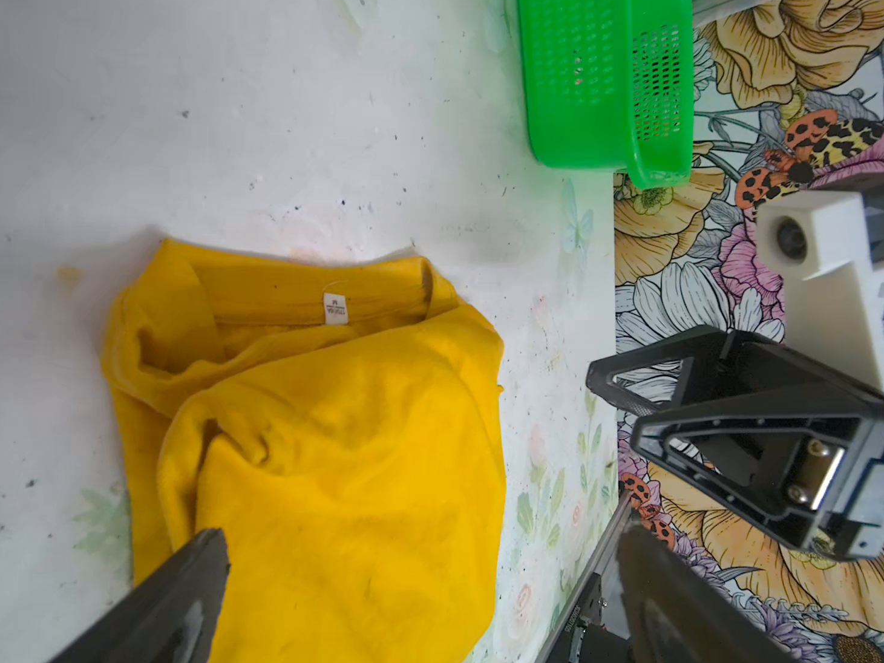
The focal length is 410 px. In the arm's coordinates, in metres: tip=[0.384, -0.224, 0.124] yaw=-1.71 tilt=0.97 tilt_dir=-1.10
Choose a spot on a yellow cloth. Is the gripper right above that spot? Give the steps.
Yellow cloth: at (308, 436)
Spot straight below the gripper: (268, 487)
Offset right in the image ≈ 0.008 m
Offset up in the image ≈ 0.016 m
Image right, in the arm's axes = (cos(yaw), sin(yaw)) = (cos(-1.71), sin(-1.71)) = (-0.139, -0.990)
Image up, in the arm's axes = (-sin(yaw), cos(yaw)) = (0.990, -0.139)
Move = offset right × image right + offset up × image up = 0.008 × (-0.139, -0.990) + 0.016 × (0.990, -0.139) = (0.015, -0.010) m
Goal = tip + move = (0.384, -0.224) + (0.015, -0.010) = (0.399, -0.234) m
Length of the move = √(0.015² + (-0.010)²) = 0.018 m
Lined up (within 0.02 m)? 0.018 < 0.02, so yes
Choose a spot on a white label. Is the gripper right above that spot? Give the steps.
White label: at (332, 300)
Spot straight below the gripper: (268, 487)
Offset right in the image ≈ 0.056 m
Offset up in the image ≈ 0.063 m
Image right, in the arm's axes = (cos(yaw), sin(yaw)) = (cos(-1.71), sin(-1.71)) = (-0.139, -0.990)
Image up, in the arm's axes = (-sin(yaw), cos(yaw)) = (0.990, -0.139)
Move = offset right × image right + offset up × image up = 0.056 × (-0.139, -0.990) + 0.063 × (0.990, -0.139) = (0.055, -0.064) m
Goal = tip + move = (0.384, -0.224) + (0.055, -0.064) = (0.439, -0.288) m
Length of the move = √(0.055² + (-0.064)²) = 0.084 m
Lined up (within 0.02 m)? 0.084 ≥ 0.02, so no
